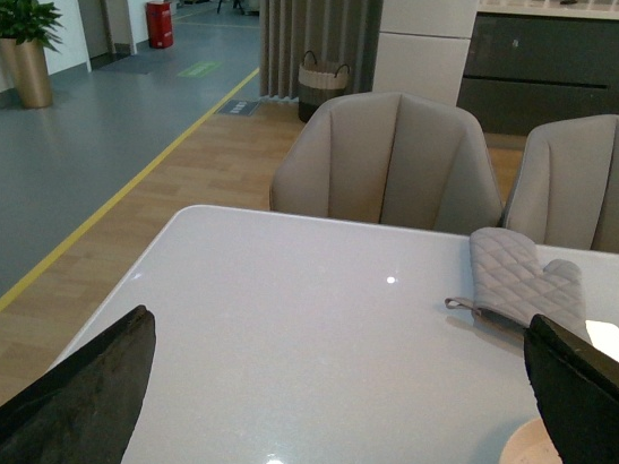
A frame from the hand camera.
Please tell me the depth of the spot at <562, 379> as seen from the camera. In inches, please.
It's 3.5 inches away.
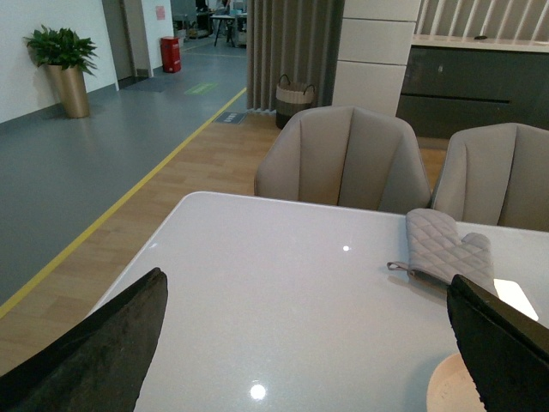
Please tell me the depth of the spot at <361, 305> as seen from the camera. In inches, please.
It's 21.8 inches away.
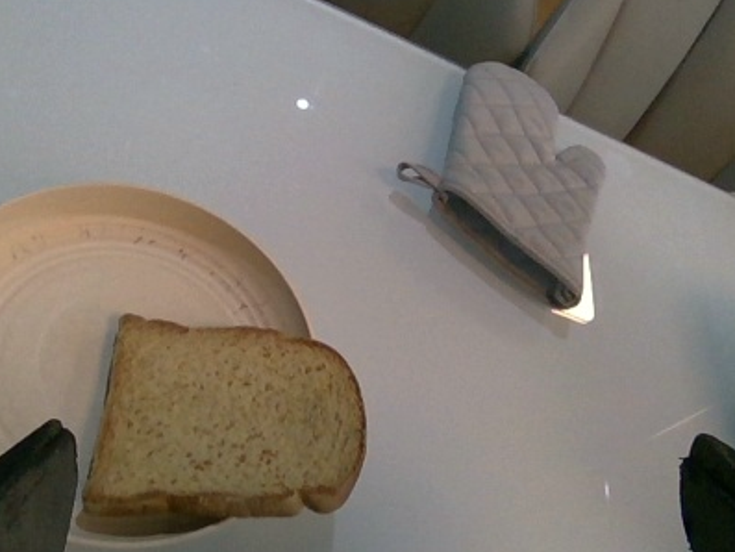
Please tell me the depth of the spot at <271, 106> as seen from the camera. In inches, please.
It's 24.0 inches away.
